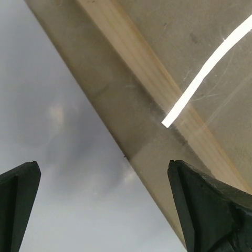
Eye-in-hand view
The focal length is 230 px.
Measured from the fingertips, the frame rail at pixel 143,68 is 72mm away.
